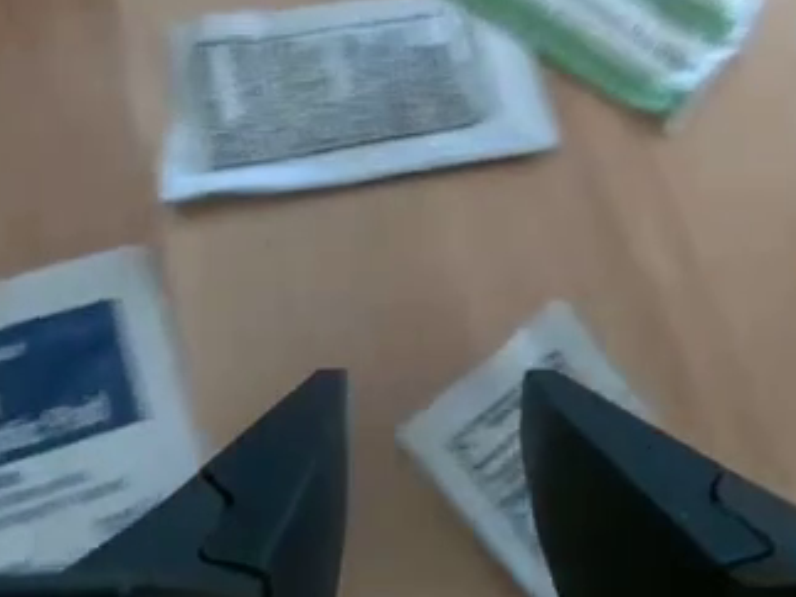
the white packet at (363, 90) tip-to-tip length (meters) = 0.06
